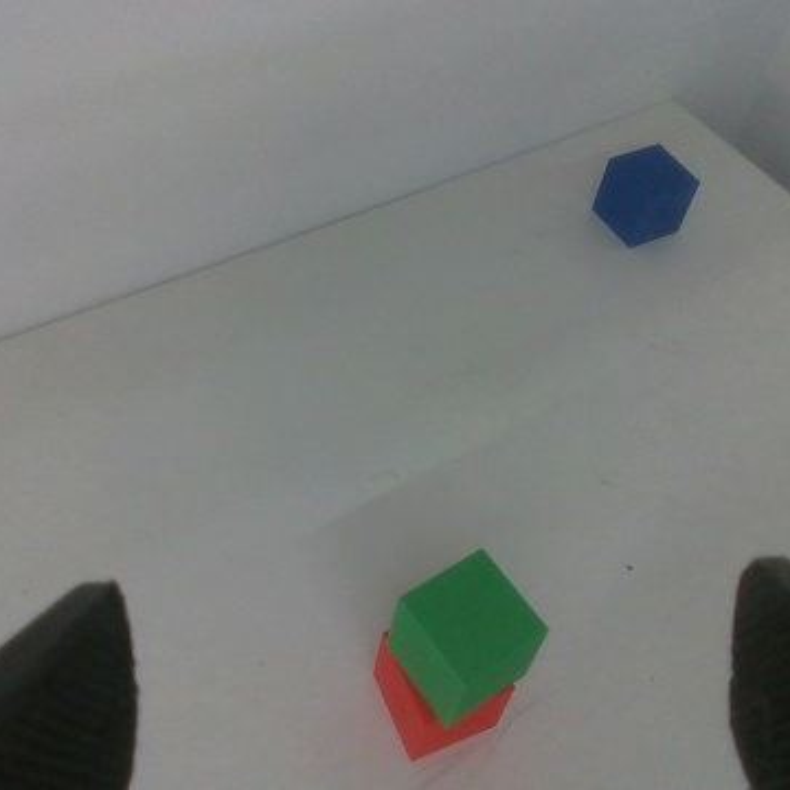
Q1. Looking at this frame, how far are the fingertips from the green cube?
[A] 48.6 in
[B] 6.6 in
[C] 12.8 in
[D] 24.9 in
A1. [C]

